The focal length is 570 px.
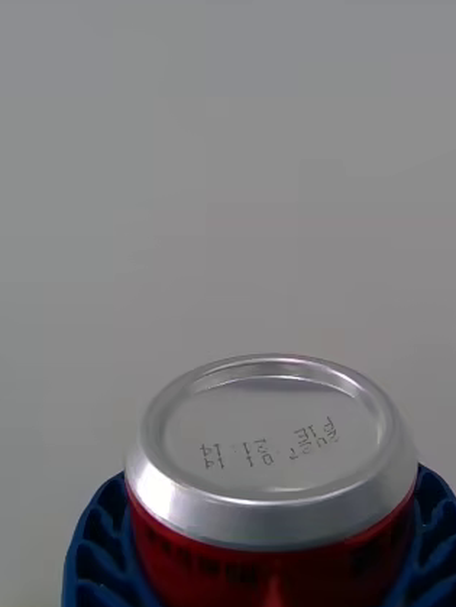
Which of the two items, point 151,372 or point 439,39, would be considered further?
point 151,372

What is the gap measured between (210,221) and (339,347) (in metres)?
0.08

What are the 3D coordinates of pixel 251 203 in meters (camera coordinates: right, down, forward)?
(0.010, -0.045, 0.252)

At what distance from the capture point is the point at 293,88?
240 millimetres

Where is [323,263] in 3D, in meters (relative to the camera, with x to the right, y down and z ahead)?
(0.042, -0.018, 0.245)

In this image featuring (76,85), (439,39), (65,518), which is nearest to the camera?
(439,39)

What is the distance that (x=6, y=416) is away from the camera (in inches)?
11.70

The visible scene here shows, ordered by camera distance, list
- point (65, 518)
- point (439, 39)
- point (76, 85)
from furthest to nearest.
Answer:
1. point (65, 518)
2. point (76, 85)
3. point (439, 39)

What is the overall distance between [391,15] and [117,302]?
176mm

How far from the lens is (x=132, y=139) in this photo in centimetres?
26.1

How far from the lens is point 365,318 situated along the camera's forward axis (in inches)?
9.64

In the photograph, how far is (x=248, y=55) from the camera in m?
0.24

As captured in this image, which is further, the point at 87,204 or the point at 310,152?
the point at 87,204

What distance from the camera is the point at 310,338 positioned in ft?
0.83

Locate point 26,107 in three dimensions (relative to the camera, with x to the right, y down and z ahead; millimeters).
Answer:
(-94, -92, 270)

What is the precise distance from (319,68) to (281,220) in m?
0.07

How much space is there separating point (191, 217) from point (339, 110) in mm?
81

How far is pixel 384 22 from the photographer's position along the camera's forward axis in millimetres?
228

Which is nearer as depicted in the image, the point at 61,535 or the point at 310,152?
the point at 310,152

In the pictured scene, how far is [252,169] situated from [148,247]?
6.1cm

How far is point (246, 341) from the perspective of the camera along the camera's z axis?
0.851 ft

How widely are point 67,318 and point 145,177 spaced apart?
0.08 m

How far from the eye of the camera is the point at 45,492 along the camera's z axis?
0.983ft
